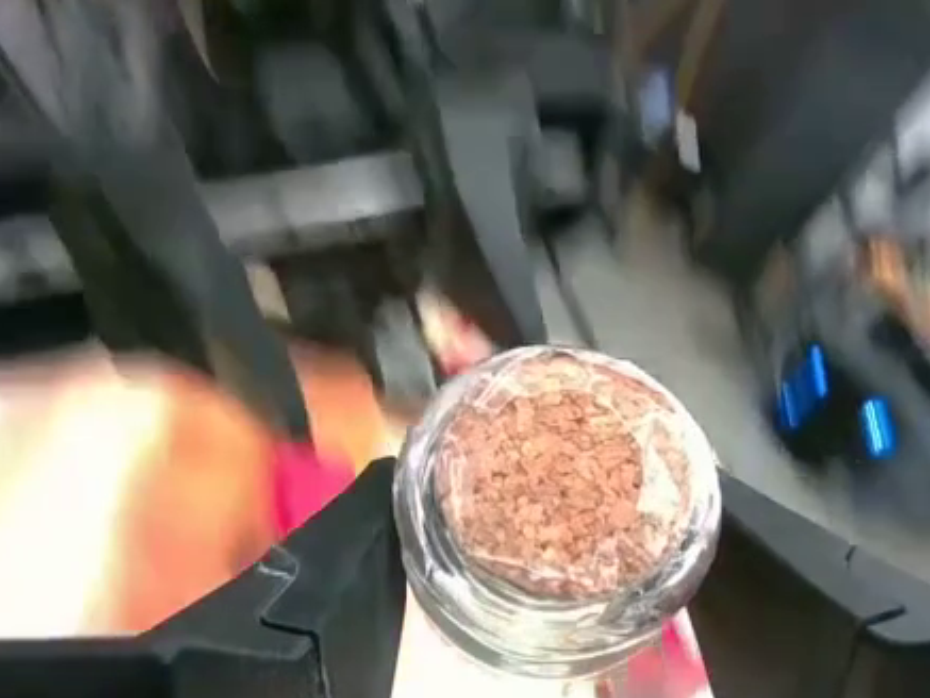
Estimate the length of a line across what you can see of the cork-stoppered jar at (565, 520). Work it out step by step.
Physical span ~ 3.6 cm
Edges: (425, 415), (682, 608)
Apparent span = sqrt((682 - 425)**2 + (608 - 415)**2) = 321 px
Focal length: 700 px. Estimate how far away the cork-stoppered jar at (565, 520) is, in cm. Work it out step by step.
Depth = focal length * physical span / apparent span = 700 * 3.6 / 321 = 7.9 cm
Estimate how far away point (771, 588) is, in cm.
7.5
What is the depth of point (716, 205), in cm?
438.6
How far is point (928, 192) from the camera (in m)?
3.879
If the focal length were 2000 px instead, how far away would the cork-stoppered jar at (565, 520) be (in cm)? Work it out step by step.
Depth = focal length * physical span / apparent span = 2000 * 3.6 / 321 = 22.4 cm
